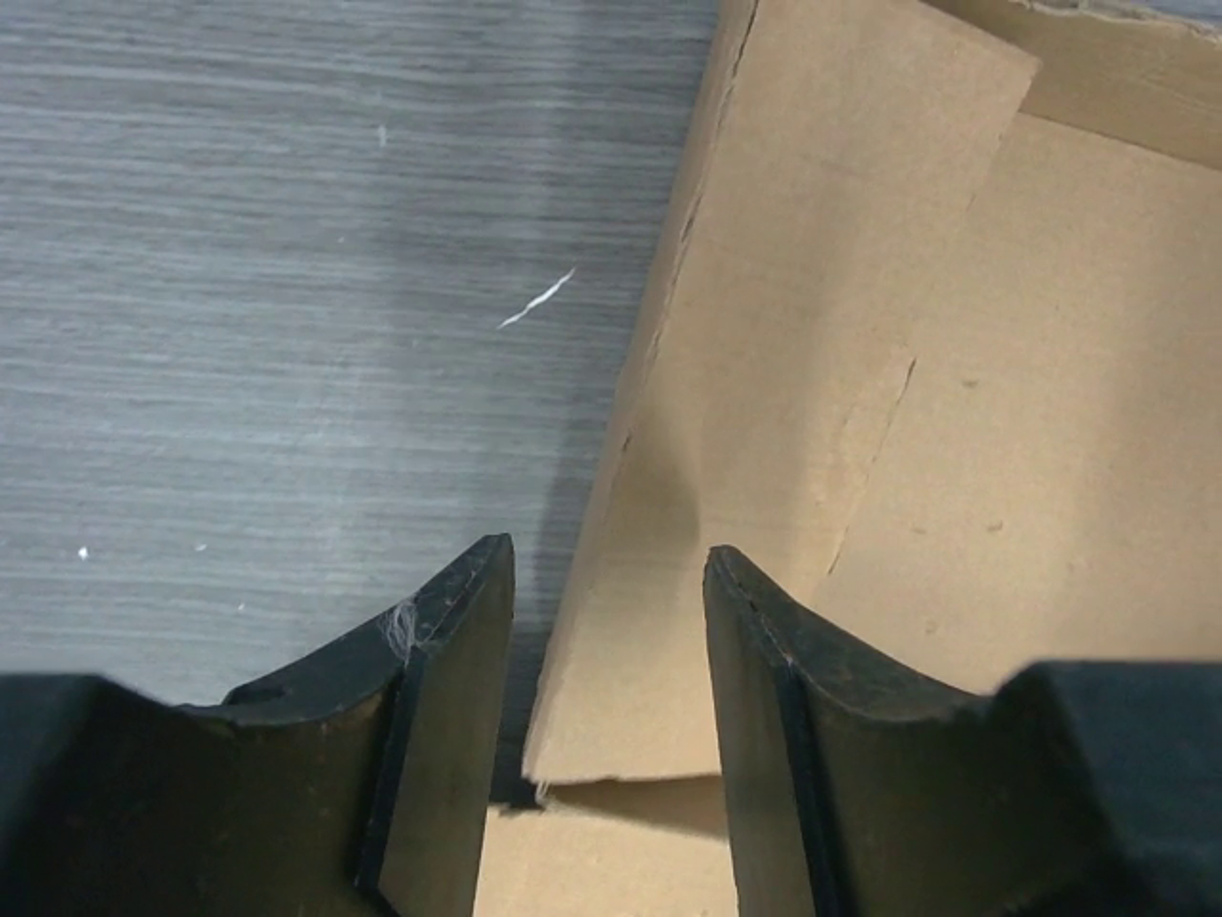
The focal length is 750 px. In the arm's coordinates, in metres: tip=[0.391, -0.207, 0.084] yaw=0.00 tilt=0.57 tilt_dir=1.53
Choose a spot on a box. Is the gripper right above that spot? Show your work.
Box: pixel (951, 191)
Spot straight below the gripper: (600, 531)
Error right in the picture ≈ 0.066 m
Error up in the picture ≈ 0.068 m
Picture right, in the arm's axes = (cos(yaw), sin(yaw)) = (cos(0.00), sin(0.00)) = (1.000, 0.000)
Picture up, in the arm's axes = (-sin(yaw), cos(yaw)) = (0.000, 1.000)
Move = error right × picture right + error up × picture up = 0.066 × (1.000, 0.000) + 0.068 × (0.000, 1.000) = (0.066, 0.068) m
Target = tip + move = (0.391, -0.207) + (0.066, 0.068) = (0.457, -0.139) m
Distance to move = √(0.066² + 0.068²) = 0.095 m
Lined up (within 0.02 m)? 0.095 ≥ 0.02, so no
